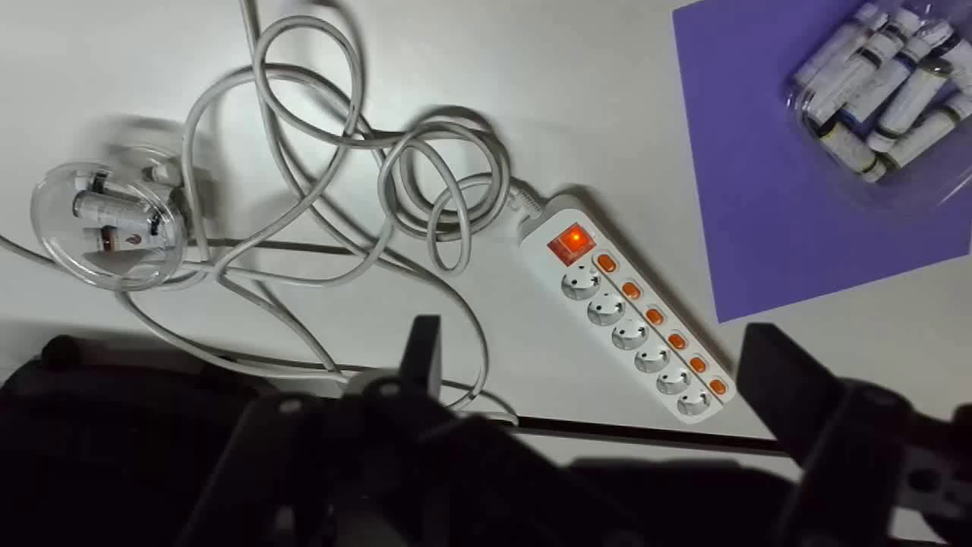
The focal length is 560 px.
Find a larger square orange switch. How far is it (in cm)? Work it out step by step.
Location: (572, 243)
Edges: (558, 256), (586, 232)
Apparent span = sqrt((586 - 558)**2 + (256 - 232)**2) = 37 px
Physical span ~ 3.5 cm
Distance = focal length * physical span / apparent span = 560 * 3.5 / 37 = 53.0 cm
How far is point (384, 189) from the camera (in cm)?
50.4
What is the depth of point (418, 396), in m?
0.114
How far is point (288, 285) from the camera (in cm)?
57.9
